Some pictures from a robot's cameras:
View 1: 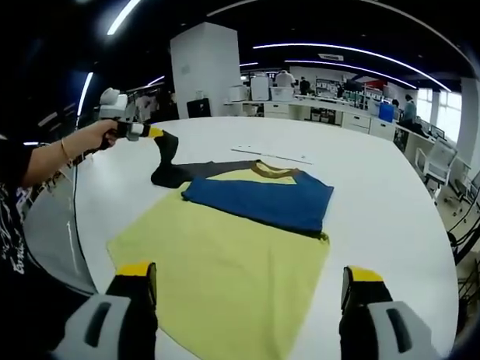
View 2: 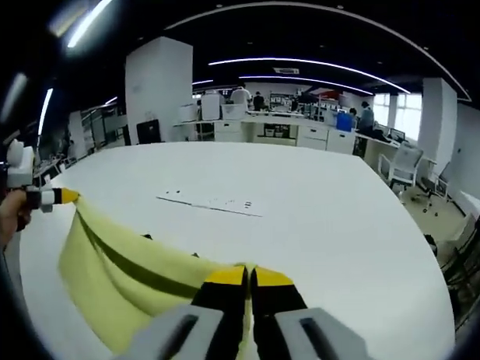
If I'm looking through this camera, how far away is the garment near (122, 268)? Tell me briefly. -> Around 154 millimeters.
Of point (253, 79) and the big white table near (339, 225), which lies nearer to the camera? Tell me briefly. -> The big white table near (339, 225) is nearer.
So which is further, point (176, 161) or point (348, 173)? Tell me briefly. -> Point (176, 161) is further.
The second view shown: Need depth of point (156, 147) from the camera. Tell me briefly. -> About 965 millimeters.
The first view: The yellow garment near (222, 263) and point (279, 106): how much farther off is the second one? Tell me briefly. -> Around 1932 millimeters deeper.
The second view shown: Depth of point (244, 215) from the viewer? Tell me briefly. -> I'd estimate 340 millimeters.
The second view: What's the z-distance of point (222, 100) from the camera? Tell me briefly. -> Estimated at 2256 millimeters.
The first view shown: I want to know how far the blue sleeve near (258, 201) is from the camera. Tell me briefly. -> About 318 millimeters from the camera.
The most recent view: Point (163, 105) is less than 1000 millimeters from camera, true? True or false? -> false
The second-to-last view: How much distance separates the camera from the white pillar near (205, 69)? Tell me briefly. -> I'd estimate 2446 millimeters.
